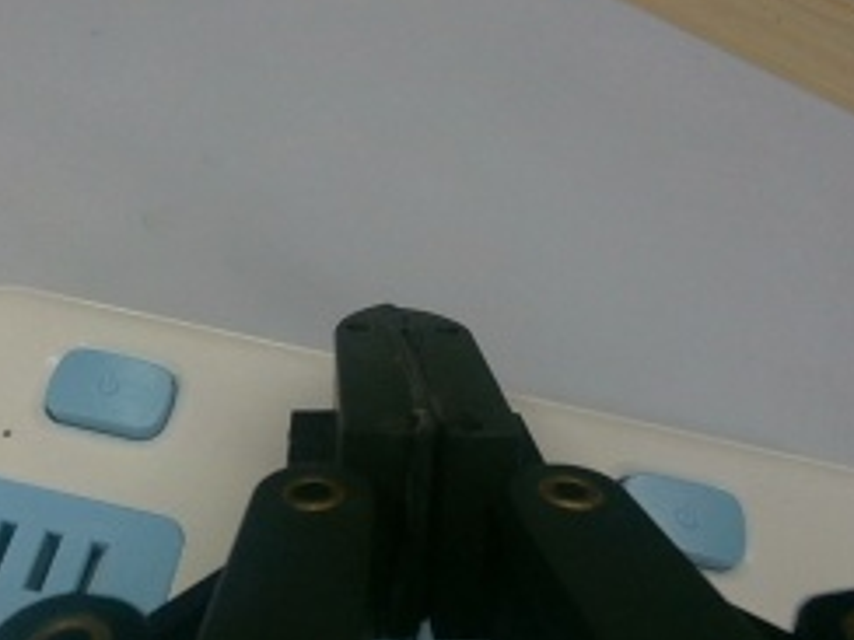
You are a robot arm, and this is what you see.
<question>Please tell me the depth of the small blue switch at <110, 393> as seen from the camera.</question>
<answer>4.4 in.</answer>
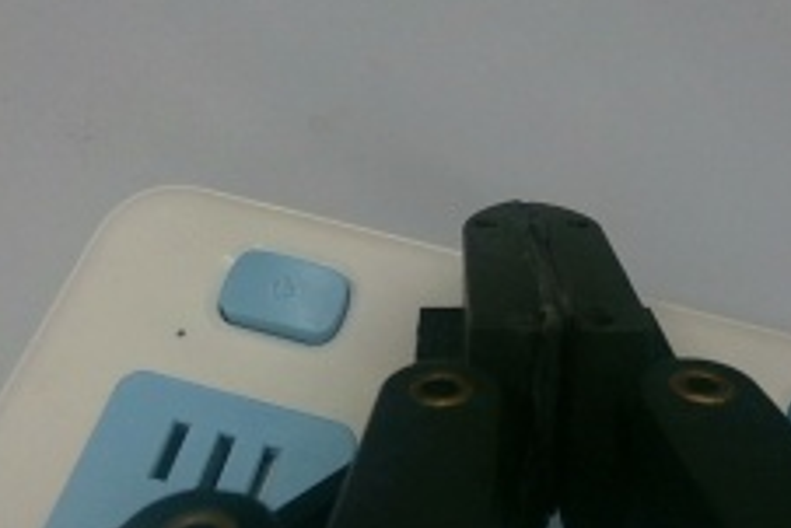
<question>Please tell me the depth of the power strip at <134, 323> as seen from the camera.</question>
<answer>4.3 in.</answer>
